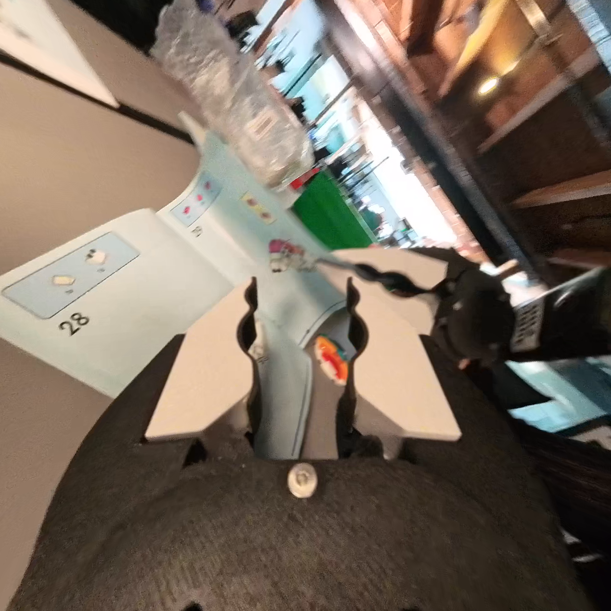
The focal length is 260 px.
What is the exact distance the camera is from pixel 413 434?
0.062 metres

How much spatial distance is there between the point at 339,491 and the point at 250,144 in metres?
0.482

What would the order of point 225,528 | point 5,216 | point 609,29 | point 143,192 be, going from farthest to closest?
1. point 609,29
2. point 143,192
3. point 5,216
4. point 225,528

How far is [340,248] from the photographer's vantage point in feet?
1.747

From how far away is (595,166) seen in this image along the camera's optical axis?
10.955 feet

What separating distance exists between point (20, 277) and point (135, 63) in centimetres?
38.2

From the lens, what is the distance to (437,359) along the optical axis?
0.083 metres

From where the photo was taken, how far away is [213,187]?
0.228 m

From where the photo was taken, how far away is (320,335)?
0.298m

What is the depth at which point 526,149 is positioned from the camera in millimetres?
4188

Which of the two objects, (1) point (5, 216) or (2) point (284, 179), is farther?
(2) point (284, 179)

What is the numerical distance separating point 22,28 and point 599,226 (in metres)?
5.974

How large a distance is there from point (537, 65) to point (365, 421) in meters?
5.210

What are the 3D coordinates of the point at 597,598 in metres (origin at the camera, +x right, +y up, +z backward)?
(0.276, -0.277, -0.243)

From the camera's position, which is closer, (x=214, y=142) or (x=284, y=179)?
(x=214, y=142)

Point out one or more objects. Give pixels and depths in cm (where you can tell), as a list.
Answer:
- Lego instruction booklet (99,297): 12.8 cm
- crumpled clear plastic bag (231,92)
- green block (327,214): 53.1 cm

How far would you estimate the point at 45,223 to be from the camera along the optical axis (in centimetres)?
12.7

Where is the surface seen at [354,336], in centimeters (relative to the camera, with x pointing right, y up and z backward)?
(2.1, -1.3, -10.8)
